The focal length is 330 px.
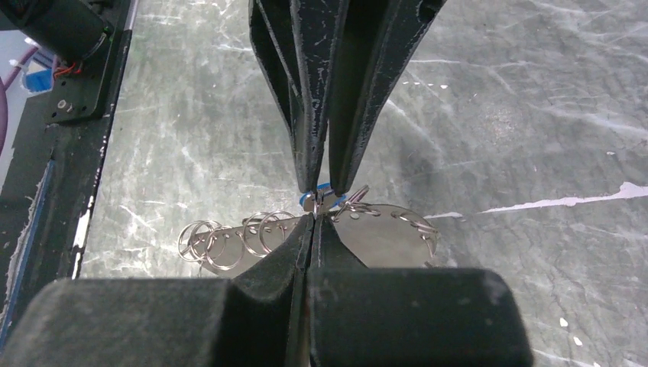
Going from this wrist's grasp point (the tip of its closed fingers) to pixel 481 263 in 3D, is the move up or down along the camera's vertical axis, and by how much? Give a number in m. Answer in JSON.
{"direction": "down", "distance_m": 0.033}

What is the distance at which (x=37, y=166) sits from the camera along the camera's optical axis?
0.338 meters

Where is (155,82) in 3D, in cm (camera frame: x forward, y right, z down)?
(34.1, -18.1, -10.2)

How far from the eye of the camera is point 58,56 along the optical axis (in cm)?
35.6

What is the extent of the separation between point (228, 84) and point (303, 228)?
235 millimetres

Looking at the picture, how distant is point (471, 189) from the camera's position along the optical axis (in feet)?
0.736

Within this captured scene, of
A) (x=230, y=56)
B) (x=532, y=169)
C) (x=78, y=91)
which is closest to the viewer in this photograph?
(x=532, y=169)

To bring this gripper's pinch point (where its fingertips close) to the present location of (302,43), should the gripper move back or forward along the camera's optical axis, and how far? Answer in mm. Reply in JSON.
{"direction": "back", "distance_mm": 44}

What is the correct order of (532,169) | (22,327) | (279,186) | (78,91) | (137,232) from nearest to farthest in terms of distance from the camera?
(22,327), (532,169), (279,186), (137,232), (78,91)

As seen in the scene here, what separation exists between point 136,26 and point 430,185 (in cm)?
38.0

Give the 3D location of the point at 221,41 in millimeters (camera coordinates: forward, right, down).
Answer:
(336, -110, -143)

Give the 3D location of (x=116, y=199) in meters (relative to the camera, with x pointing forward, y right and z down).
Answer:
(0.302, -0.196, 0.016)

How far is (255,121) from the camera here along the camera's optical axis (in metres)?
0.291

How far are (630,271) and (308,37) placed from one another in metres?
0.219

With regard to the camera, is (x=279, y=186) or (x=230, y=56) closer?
(x=279, y=186)

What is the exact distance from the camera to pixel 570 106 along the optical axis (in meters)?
0.226

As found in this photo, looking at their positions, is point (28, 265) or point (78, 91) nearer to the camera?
point (28, 265)

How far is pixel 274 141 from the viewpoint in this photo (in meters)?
0.278

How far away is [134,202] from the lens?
0.970 ft

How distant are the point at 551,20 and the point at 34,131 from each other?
509 millimetres

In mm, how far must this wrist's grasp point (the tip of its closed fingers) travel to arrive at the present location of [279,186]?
119

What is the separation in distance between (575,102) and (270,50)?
0.211 meters

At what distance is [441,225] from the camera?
0.727ft

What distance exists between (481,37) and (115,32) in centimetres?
38.7

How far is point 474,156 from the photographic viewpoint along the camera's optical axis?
23.1cm

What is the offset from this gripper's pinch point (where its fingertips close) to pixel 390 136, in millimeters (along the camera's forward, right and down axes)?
(103, 52, -53)

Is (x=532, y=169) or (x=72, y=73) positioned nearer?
(x=532, y=169)
